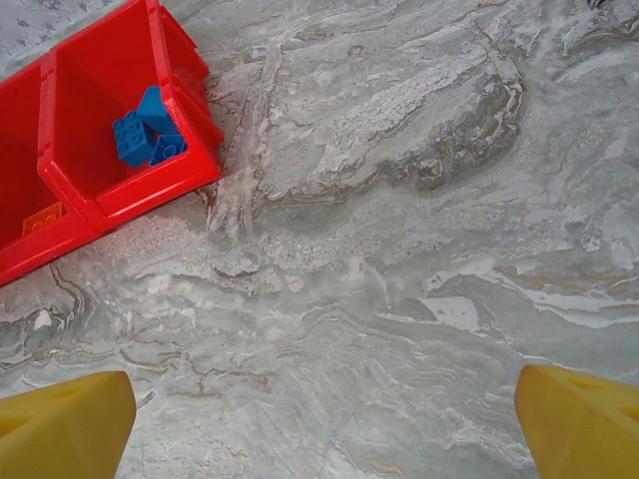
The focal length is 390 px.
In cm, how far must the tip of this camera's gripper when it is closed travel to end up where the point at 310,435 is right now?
17.6

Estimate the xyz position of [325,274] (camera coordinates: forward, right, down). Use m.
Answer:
(0.277, 0.004, 0.025)

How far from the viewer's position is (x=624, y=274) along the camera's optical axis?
0.704ft

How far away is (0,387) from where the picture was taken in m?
0.350

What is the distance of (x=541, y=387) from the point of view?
0.274 feet

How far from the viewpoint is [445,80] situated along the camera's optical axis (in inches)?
11.61

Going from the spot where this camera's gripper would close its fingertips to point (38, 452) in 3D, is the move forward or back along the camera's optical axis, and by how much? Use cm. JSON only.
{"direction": "back", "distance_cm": 2.9}

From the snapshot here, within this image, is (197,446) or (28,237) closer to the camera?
(197,446)

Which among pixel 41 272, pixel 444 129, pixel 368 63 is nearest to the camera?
pixel 444 129

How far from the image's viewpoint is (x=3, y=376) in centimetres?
35.4

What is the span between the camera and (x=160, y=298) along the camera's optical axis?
1.053ft

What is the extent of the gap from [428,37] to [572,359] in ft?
0.842

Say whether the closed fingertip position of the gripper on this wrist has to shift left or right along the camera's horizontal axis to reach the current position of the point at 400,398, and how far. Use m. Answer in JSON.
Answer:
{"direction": "right", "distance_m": 0.047}

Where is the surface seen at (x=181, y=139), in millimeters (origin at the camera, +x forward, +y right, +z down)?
(338, -122, -88)

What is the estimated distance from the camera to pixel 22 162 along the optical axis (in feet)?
1.370

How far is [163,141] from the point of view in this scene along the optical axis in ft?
1.130

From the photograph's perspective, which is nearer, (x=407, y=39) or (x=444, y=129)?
(x=444, y=129)

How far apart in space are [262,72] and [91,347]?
0.290m

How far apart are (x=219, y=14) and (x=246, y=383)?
1.246ft

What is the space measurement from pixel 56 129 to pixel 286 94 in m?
0.191

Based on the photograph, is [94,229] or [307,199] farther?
[94,229]

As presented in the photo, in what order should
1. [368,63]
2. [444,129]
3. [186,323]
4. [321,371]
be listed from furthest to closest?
[368,63]
[186,323]
[444,129]
[321,371]

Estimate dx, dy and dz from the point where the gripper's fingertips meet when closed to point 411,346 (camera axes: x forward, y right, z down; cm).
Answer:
(14.8, 5.5, 3.1)

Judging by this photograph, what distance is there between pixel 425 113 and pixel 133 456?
333 mm

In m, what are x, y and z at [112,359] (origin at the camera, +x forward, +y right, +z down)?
(0.318, -0.172, 0.099)

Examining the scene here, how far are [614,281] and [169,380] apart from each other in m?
0.301

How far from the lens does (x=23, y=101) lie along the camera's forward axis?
383 mm
